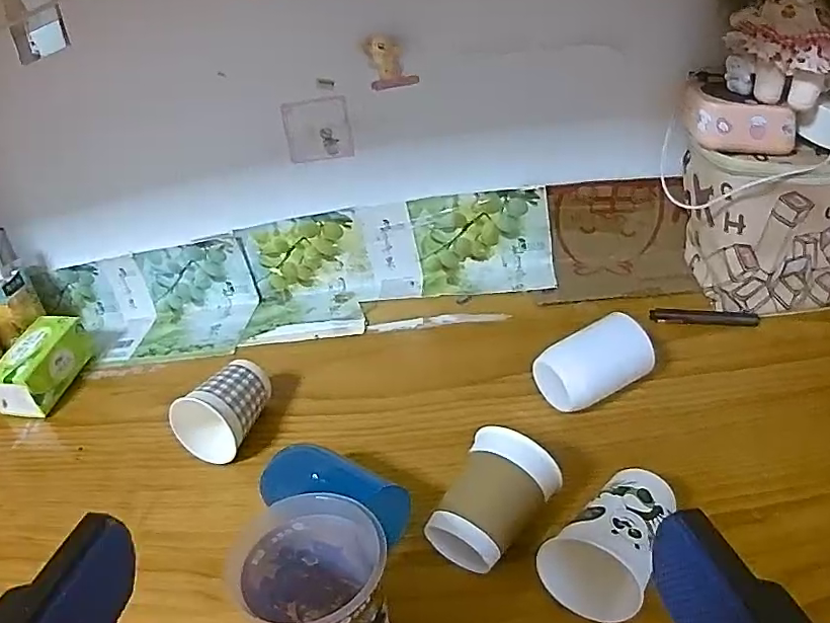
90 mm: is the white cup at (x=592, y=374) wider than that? No
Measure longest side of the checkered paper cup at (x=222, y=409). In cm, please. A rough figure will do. 10 cm
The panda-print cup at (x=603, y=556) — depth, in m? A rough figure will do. 0.33 m
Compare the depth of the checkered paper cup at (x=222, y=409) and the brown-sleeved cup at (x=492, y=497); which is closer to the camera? The brown-sleeved cup
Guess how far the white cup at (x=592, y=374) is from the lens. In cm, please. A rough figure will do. 49 cm
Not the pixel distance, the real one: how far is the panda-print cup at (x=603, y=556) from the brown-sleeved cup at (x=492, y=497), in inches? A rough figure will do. 3 in
